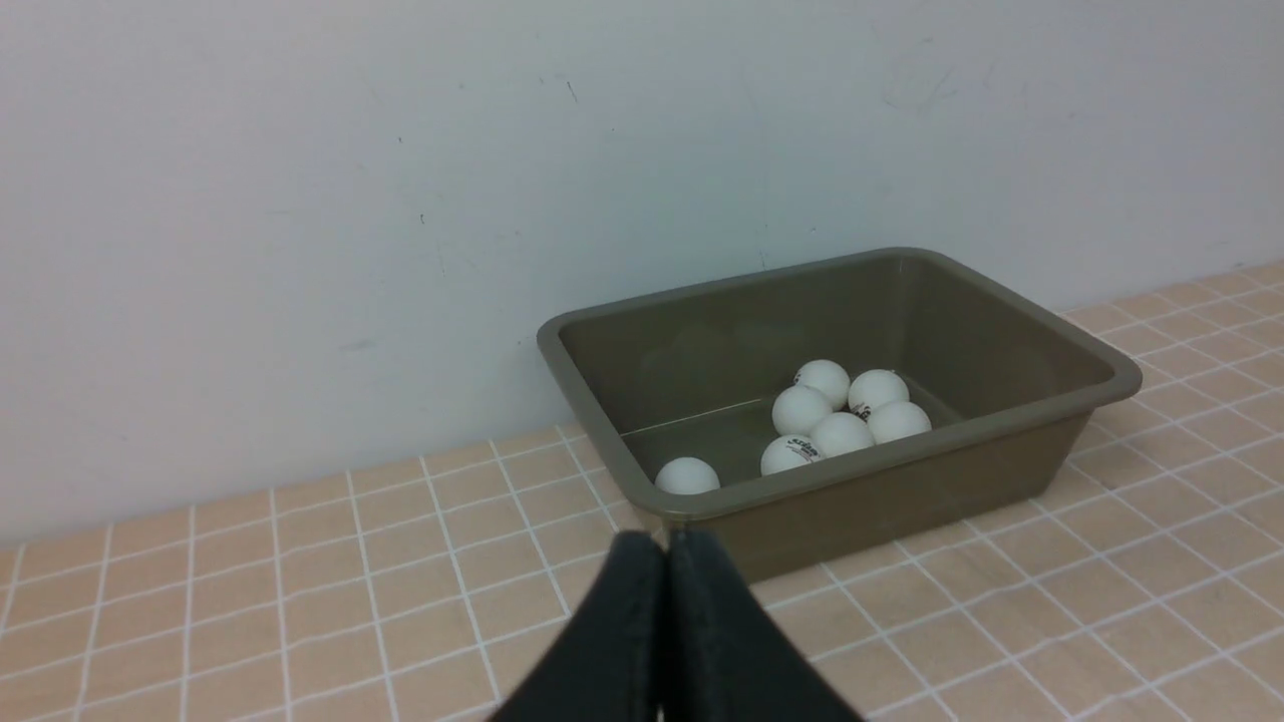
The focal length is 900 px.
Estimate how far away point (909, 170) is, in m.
0.659
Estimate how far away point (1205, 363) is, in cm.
70.1
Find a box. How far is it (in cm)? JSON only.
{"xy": [675, 362], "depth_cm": 63.6}
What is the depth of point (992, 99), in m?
0.649
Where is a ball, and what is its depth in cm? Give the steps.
Position in the image: (823, 374)
Edge pixels: (804, 366), (847, 395)
Size in the image = √((847 - 804)² + (395 - 366)²) = 52 px
Physical size ≈ 3.6 cm
Depth = focal length · physical size / size in the image = 900 · 3.6 / 52 = 62.3 cm
